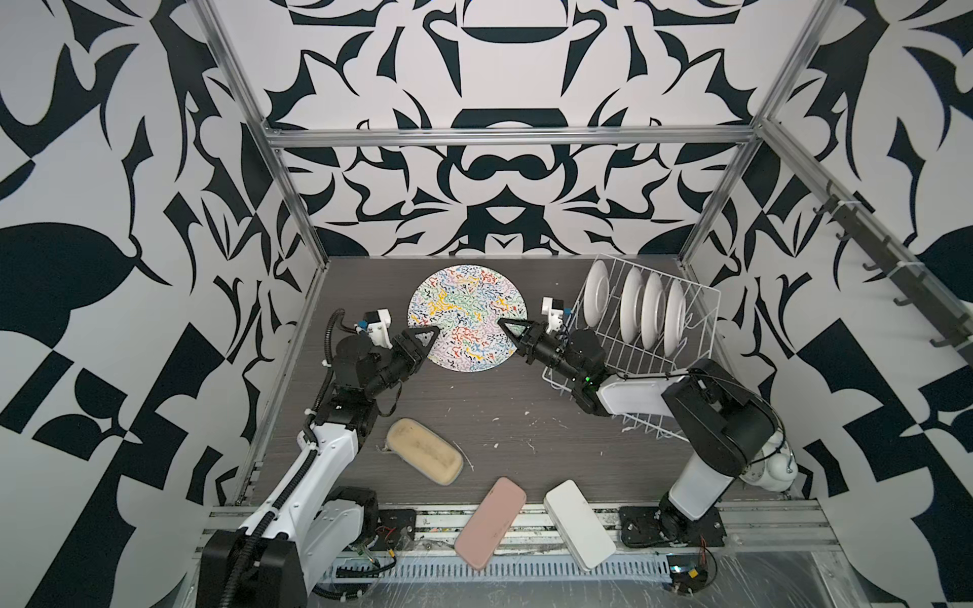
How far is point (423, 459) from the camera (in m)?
0.81
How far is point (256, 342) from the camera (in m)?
0.95
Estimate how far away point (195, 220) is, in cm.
75.2
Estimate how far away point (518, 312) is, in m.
0.84
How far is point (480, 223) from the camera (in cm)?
118.9
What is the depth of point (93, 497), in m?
0.54
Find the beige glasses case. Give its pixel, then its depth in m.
(425, 450), 0.817 m
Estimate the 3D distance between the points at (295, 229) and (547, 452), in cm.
94.9
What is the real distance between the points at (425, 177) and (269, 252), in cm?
46.2
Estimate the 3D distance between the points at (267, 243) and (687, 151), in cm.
113.1
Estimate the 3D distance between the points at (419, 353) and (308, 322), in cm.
56.9
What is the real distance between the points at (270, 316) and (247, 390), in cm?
19.9
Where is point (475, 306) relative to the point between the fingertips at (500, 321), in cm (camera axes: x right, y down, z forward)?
-5.4, -3.2, 1.3
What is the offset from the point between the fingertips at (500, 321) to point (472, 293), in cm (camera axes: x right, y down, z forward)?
-6.2, -6.1, 2.6
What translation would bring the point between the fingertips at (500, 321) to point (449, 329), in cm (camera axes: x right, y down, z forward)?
-10.9, 1.5, -1.9
